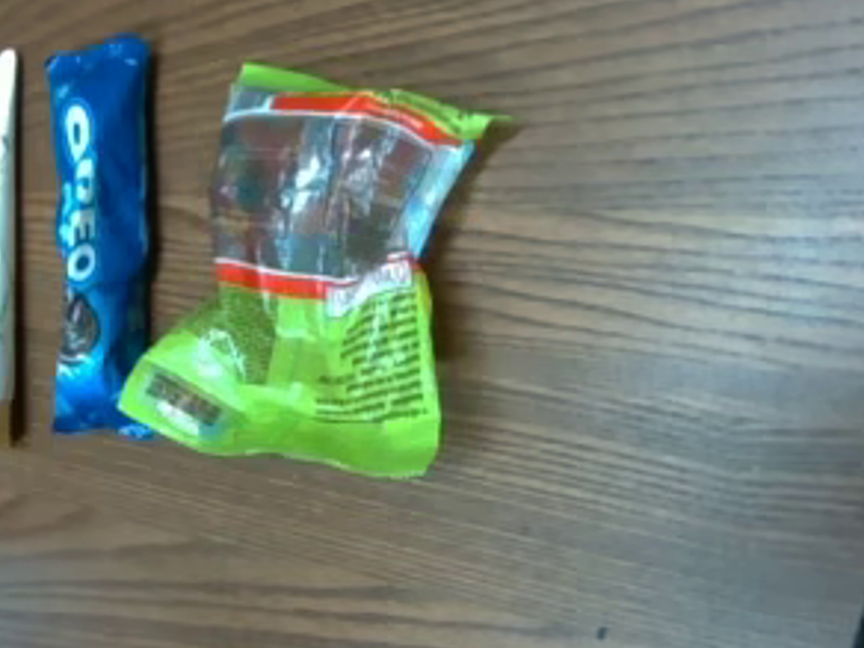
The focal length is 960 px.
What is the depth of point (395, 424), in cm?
36.7
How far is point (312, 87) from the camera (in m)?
0.419
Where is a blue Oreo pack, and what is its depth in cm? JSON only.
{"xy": [96, 75], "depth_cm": 46.4}
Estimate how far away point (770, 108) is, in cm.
34.3
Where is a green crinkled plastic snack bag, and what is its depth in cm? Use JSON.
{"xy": [291, 368], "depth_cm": 38.7}
